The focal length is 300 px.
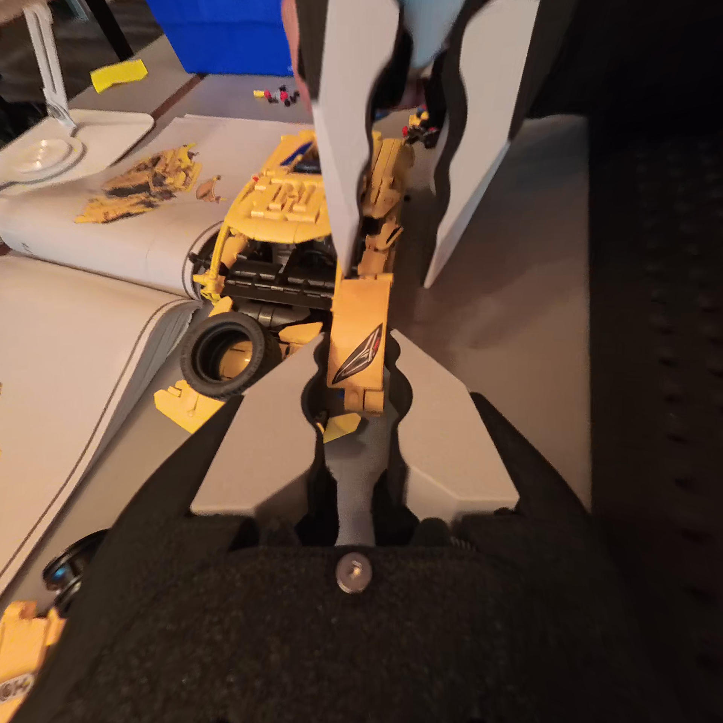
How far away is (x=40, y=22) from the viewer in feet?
0.955

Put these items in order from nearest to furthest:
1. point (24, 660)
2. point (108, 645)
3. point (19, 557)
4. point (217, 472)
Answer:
point (108, 645) < point (217, 472) < point (24, 660) < point (19, 557)

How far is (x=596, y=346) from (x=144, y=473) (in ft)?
0.941

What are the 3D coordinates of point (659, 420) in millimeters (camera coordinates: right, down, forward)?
(150, 30, 153)

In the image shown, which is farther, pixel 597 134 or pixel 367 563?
pixel 597 134

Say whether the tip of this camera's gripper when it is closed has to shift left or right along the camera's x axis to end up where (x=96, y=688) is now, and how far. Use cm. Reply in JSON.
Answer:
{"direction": "left", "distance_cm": 3.4}

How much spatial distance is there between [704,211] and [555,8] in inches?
8.06

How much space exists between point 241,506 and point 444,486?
0.143ft

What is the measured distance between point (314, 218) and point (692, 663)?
25.1 cm

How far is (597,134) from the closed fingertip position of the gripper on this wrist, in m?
0.316

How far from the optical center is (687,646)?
114 mm

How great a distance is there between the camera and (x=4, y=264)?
0.823 ft

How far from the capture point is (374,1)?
0.103 m

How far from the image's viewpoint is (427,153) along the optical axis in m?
0.307

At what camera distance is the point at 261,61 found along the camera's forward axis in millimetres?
406

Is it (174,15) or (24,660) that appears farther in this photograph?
(174,15)

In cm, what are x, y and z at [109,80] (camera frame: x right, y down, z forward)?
(-37.6, -42.0, 45.3)

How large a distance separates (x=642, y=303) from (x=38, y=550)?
0.375 meters

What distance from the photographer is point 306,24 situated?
10.5 centimetres

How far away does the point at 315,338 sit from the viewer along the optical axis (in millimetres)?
123

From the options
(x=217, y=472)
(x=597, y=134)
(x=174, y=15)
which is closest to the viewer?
(x=217, y=472)

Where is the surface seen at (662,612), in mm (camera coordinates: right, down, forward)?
(119, 99, 120)

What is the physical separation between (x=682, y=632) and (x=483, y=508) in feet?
0.435

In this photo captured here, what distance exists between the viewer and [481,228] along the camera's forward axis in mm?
253

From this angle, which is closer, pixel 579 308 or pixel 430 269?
pixel 430 269

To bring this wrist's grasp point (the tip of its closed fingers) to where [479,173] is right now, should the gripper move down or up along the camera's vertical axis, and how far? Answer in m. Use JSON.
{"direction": "up", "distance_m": 0.062}

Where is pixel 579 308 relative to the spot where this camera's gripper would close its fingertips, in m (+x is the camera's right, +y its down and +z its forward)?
(0.150, -0.022, 0.056)
